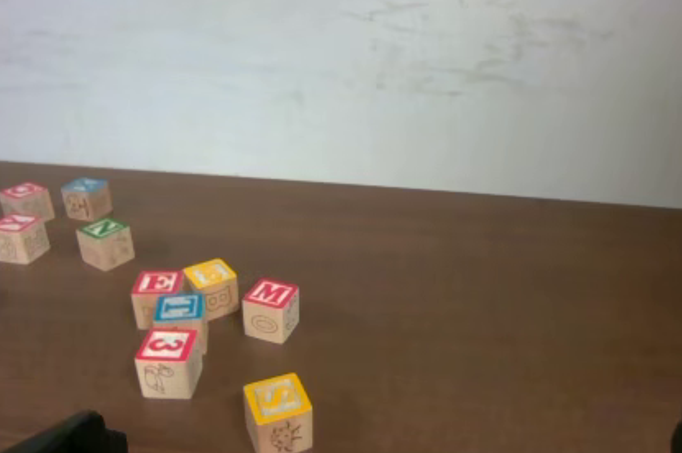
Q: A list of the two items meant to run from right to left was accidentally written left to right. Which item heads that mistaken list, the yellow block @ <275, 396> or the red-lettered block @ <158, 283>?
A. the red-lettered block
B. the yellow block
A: A
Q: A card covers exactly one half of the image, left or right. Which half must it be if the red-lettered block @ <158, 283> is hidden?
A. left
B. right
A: A
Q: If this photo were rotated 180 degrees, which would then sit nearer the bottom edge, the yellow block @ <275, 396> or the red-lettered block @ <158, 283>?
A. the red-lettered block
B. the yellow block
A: A
